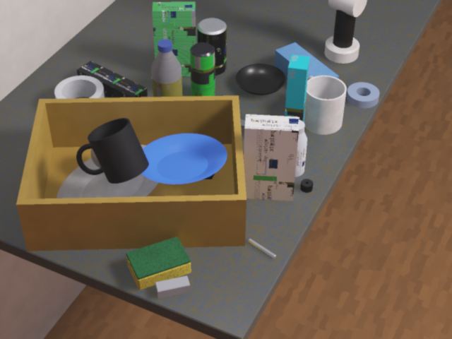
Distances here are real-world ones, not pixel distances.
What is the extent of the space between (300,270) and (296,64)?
3.635 ft

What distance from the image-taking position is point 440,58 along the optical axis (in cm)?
342.9

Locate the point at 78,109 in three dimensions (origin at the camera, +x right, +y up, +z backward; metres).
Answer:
(-0.297, 0.120, -1.651)

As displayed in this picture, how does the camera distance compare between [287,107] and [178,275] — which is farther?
[287,107]

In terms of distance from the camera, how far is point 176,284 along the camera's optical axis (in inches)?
56.06

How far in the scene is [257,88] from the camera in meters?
1.869

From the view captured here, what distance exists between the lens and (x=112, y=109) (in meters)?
1.654

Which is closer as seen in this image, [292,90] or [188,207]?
[188,207]

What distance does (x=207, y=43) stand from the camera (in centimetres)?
177.1

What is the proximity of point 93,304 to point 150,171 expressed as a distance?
104.7 cm

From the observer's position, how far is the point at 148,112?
1.662 metres

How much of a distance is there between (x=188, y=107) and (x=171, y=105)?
0.034 meters

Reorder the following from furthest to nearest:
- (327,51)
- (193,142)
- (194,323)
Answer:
(327,51), (193,142), (194,323)

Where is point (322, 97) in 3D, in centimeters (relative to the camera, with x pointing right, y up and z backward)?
(21.0, 15.8, -179.3)

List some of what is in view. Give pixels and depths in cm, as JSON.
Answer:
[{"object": "can", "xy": [202, 69], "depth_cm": 176.2}, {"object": "box", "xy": [176, 29], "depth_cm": 182.0}]

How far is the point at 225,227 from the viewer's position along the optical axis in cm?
148.3

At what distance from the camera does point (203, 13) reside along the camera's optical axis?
2113 mm

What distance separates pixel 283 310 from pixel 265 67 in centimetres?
85.9
